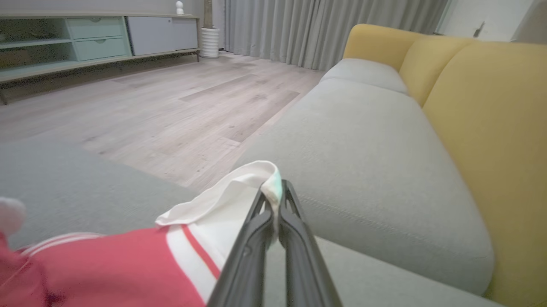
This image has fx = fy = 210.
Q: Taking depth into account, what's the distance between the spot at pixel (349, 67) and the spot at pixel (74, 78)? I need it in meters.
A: ~2.283 m.
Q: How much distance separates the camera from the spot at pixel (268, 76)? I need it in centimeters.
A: ~250.3 cm.
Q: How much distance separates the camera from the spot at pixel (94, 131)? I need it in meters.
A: ~1.107 m.
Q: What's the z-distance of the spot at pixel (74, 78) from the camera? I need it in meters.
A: ~1.716 m.
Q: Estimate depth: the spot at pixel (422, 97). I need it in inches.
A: ~45.9 in.
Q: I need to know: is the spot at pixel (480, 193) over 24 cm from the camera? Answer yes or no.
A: Yes.
